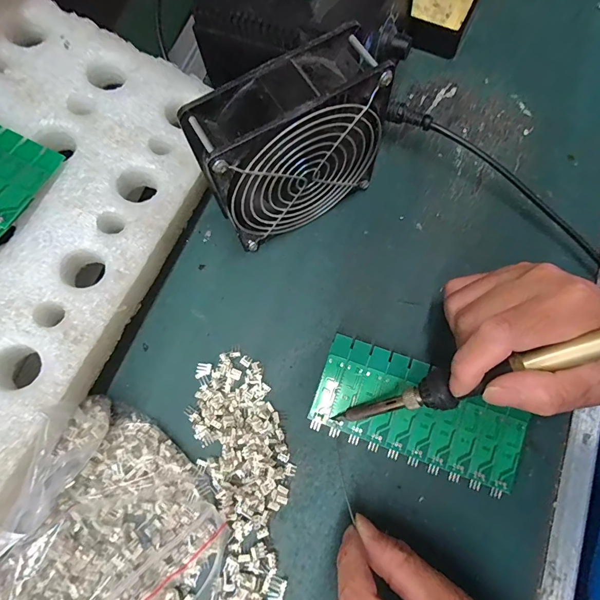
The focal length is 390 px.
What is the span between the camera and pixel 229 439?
0.857 ft

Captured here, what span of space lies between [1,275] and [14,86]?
0.445ft

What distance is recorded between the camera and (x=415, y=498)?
10.17 inches

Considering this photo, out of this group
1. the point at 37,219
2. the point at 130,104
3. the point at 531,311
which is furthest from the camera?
the point at 130,104

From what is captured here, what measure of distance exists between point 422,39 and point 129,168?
282mm

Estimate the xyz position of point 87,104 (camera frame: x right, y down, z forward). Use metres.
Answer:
(-0.152, -0.140, 0.275)

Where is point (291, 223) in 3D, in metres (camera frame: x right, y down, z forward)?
(-0.007, -0.059, 0.296)

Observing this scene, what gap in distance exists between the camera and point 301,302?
0.298 metres

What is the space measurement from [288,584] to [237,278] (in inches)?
8.37

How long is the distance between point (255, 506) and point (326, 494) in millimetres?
49

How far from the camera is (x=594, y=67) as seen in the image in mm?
354

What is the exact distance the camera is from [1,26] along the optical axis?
27.4 centimetres

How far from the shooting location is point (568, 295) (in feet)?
0.619

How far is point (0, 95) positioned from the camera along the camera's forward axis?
0.858 feet

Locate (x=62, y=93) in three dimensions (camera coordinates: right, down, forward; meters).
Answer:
(-0.168, -0.146, 0.272)

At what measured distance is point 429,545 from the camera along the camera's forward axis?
25.0 cm

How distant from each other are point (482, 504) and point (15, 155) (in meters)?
0.381

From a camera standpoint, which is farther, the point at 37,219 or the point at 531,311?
the point at 37,219

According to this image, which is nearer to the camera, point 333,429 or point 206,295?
point 333,429

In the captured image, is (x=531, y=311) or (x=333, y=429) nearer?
(x=531, y=311)

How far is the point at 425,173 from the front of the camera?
321 millimetres

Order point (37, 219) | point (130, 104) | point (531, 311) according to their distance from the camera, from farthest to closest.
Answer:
point (130, 104)
point (37, 219)
point (531, 311)

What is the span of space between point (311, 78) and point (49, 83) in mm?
194
